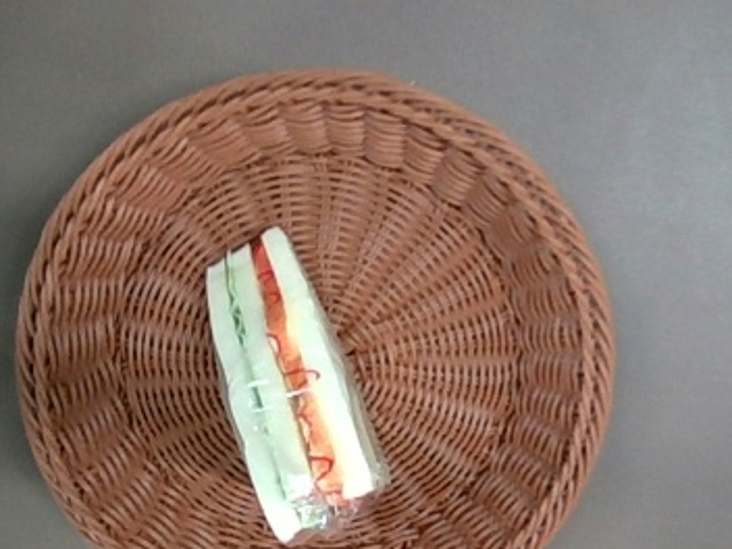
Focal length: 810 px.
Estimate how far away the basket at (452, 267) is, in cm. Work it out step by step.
Physical size ≈ 28.9 cm
Edges: (17, 357), (612, 357)
Apparent size = 612 - 17 = 595 px
Depth = focal length × physical size / apparent size = 810 × 28.9 / 595 = 39.3 cm
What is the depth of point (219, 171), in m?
0.406
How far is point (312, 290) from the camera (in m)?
0.383
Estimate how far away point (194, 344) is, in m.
0.430
